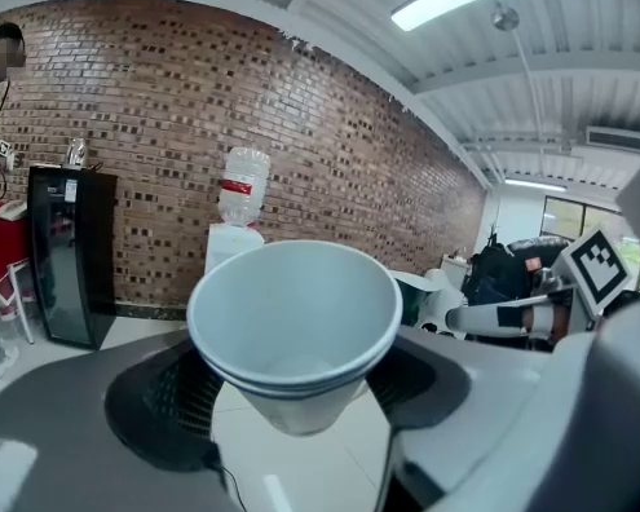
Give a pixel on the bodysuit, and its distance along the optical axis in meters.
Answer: not in the image
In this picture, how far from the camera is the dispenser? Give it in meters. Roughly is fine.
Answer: 0.9
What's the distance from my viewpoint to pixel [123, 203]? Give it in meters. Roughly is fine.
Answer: 0.9
